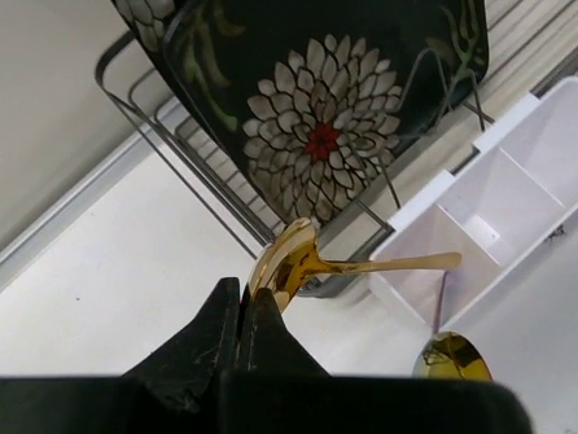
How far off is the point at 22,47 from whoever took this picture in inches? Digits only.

15.8

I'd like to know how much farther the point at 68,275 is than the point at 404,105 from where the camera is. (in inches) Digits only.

4.2

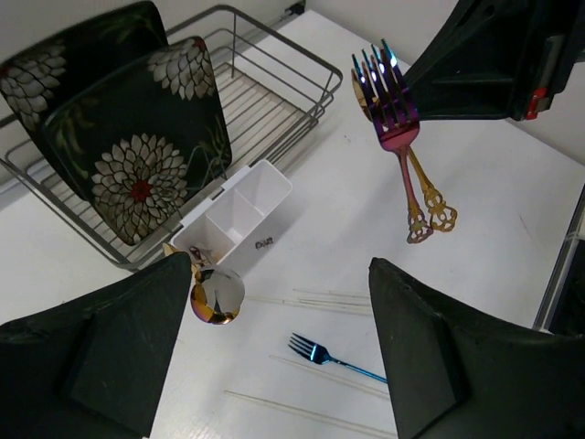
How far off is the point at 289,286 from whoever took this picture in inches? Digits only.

19.8

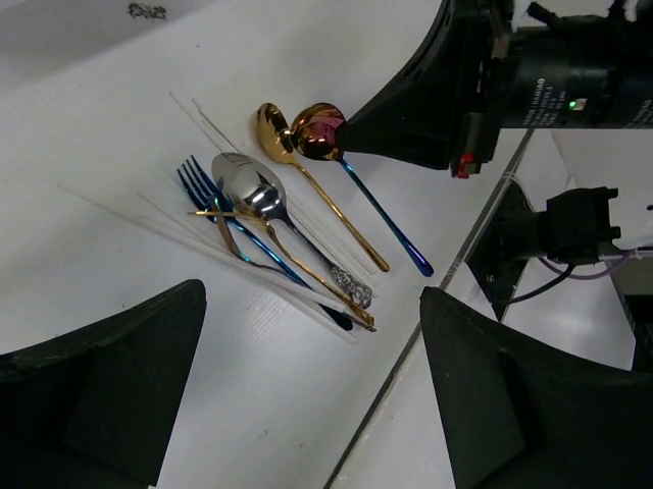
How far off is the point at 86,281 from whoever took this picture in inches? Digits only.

10.0

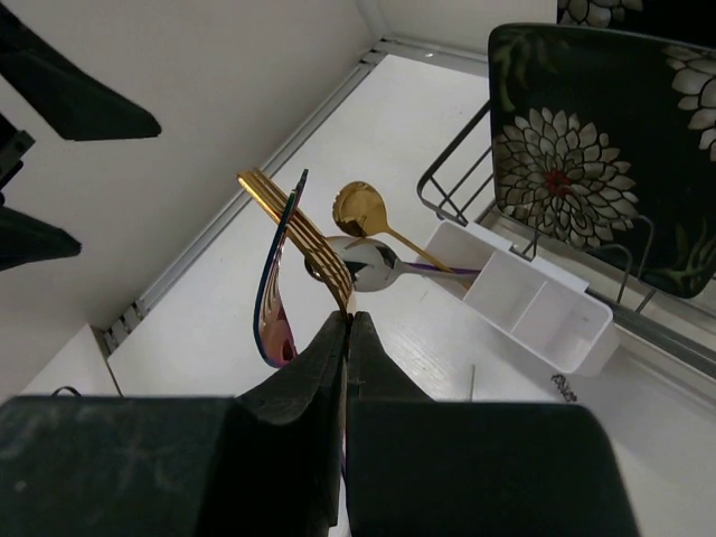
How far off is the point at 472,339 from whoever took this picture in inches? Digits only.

18.0

